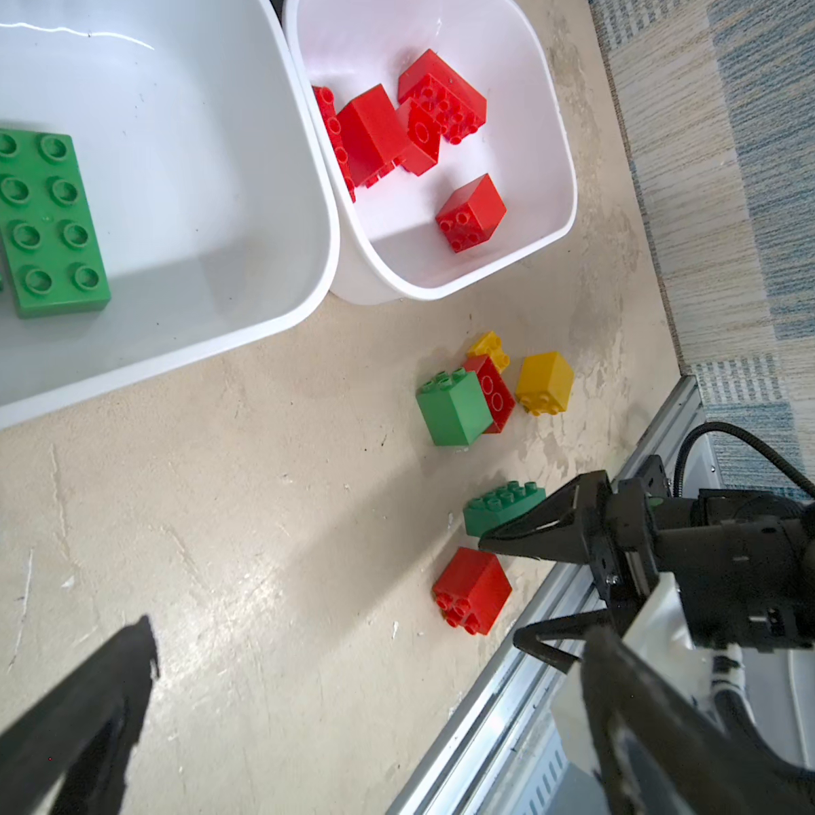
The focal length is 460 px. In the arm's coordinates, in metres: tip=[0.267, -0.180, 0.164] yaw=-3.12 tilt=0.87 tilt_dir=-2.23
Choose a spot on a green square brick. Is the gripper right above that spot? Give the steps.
Green square brick: at (454, 409)
Where the gripper would land: (170, 558)
Offset right in the image ≈ 0.170 m
Offset up in the image ≈ 0.076 m
Image right, in the arm's axes = (cos(yaw), sin(yaw)) = (cos(-3.12), sin(-3.12)) = (-1.000, -0.022)
Image up, in the arm's axes = (-sin(yaw), cos(yaw)) = (0.022, -1.000)
Move = offset right × image right + offset up × image up = 0.170 × (-1.000, -0.022) + 0.076 × (0.022, -1.000) = (-0.168, -0.080) m
Goal = tip + move = (0.267, -0.180) + (-0.168, -0.080) = (0.099, -0.260) m
Length of the move = √((-0.168)² + (-0.080)²) = 0.186 m
Lined up (within 0.02 m)? 0.186 ≥ 0.02, so no
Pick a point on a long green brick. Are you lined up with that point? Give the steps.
Long green brick: at (499, 505)
Where the gripper would land: (170, 558)
Offset right in the image ≈ 0.222 m
Offset up in the image ≈ 0.014 m
Image right, in the arm's axes = (cos(yaw), sin(yaw)) = (cos(-3.12), sin(-3.12)) = (-1.000, -0.022)
Image up, in the arm's axes = (-sin(yaw), cos(yaw)) = (0.022, -1.000)
Move = offset right × image right + offset up × image up = 0.222 × (-1.000, -0.022) + 0.014 × (0.022, -1.000) = (-0.222, -0.019) m
Goal = tip + move = (0.267, -0.180) + (-0.222, -0.019) = (0.045, -0.199) m
Length of the move = √((-0.222)² + (-0.019)²) = 0.223 m
Lined up (within 0.02 m)? 0.223 ≥ 0.02, so no
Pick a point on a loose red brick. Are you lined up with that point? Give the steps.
Loose red brick: at (473, 589)
Where the gripper would land: (170, 558)
Offset right in the image ≈ 0.186 m
Offset up in the image ≈ -0.035 m
Image right, in the arm's axes = (cos(yaw), sin(yaw)) = (cos(-3.12), sin(-3.12)) = (-1.000, -0.022)
Image up, in the arm's axes = (-sin(yaw), cos(yaw)) = (0.022, -1.000)
Move = offset right × image right + offset up × image up = 0.186 × (-1.000, -0.022) + (-0.035) × (0.022, -1.000) = (-0.187, 0.031) m
Goal = tip + move = (0.267, -0.180) + (-0.187, 0.031) = (0.080, -0.149) m
Length of the move = √((-0.187)² + 0.031²) = 0.190 m
Lined up (within 0.02 m)? 0.190 ≥ 0.02, so no
